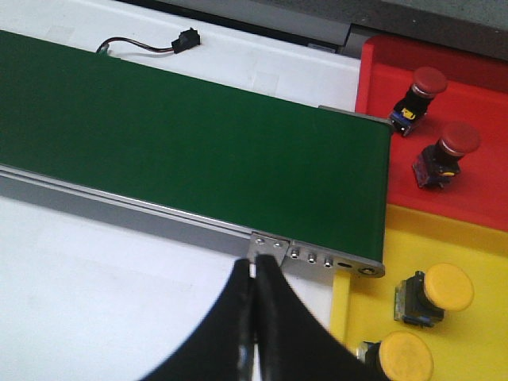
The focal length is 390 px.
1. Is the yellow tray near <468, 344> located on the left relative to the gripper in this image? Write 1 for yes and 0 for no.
0
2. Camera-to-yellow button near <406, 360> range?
11 inches
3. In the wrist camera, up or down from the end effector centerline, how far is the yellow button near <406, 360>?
Down by 6 inches
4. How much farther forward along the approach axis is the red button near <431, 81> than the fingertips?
13 inches
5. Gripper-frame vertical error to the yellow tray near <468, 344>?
Down by 8 inches
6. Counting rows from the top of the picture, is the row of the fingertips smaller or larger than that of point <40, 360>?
Smaller
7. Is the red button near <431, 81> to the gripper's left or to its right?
Right
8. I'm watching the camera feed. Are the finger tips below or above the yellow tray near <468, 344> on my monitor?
Above
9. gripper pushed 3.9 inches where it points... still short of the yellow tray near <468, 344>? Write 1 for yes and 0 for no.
1
